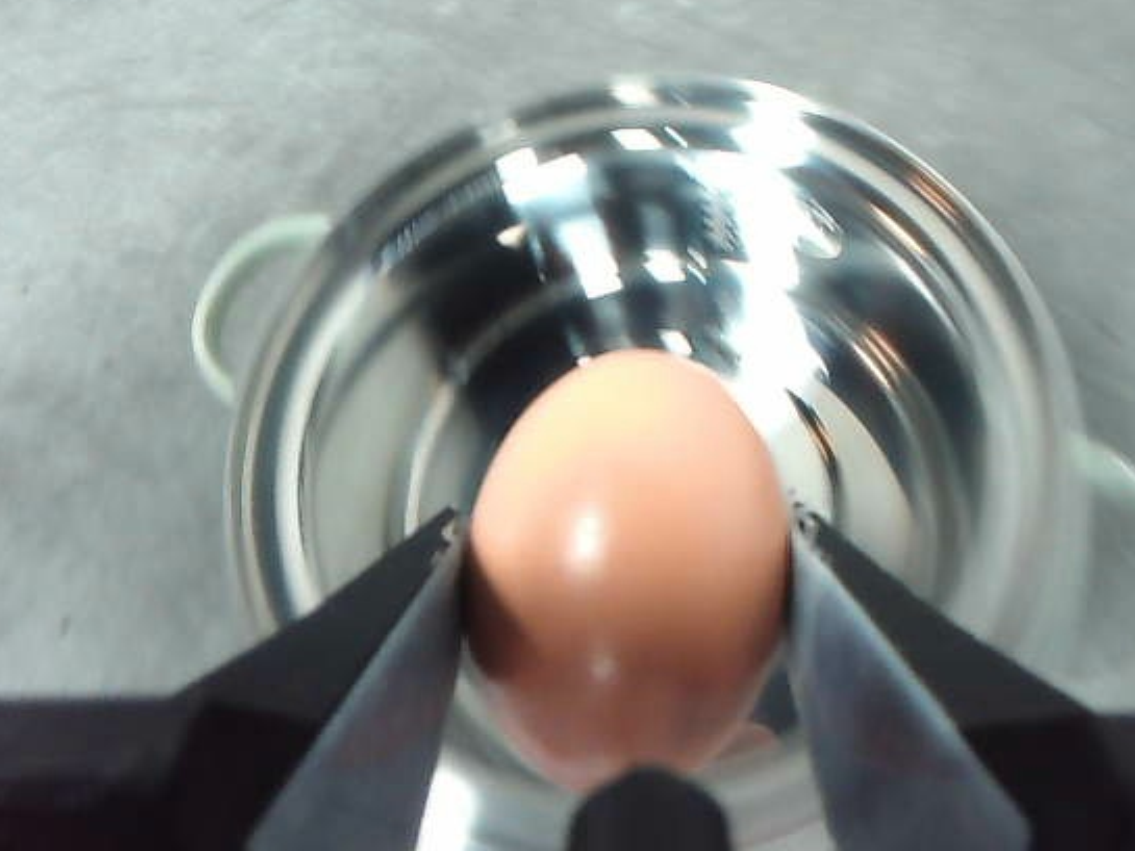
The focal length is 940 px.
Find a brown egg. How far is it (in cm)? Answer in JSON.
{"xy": [627, 581], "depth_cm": 10.4}
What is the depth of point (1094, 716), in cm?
6.5
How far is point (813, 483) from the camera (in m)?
0.35
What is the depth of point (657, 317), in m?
0.36
